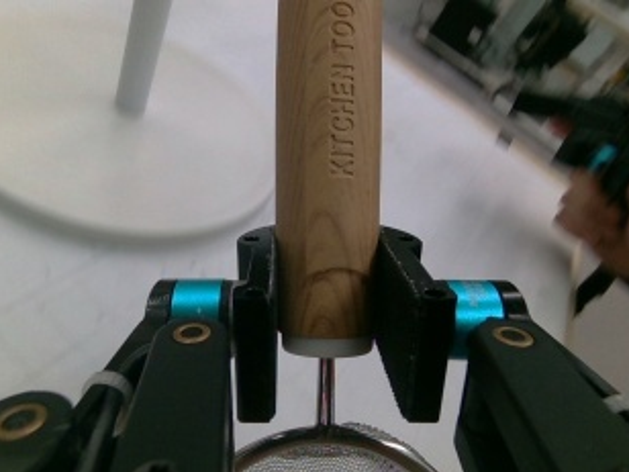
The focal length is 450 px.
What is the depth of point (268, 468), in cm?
8.3
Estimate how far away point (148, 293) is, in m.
0.214
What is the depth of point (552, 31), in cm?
303.5
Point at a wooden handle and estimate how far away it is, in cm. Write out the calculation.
Pixel: (327, 66)
Opposite edges: (275, 177), (377, 179)
Span in pixels = √((377 - 275)² + (179 - 177)²) = 102 px
True span ≈ 2.0 cm
Distance = focal length × true span / span in pixels = 450 × 2.0 / 102 = 8.8 cm
